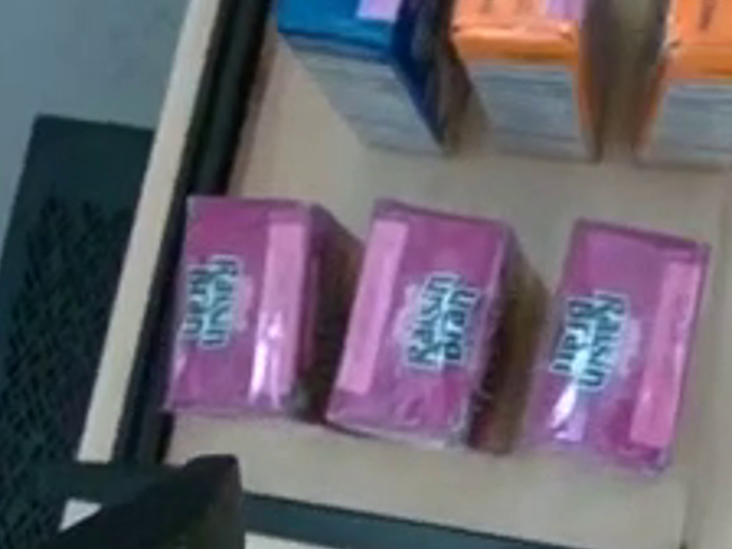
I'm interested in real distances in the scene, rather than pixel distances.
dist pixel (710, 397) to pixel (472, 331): 181 mm
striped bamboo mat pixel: not in the image
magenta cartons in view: yes
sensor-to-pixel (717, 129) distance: 399 mm
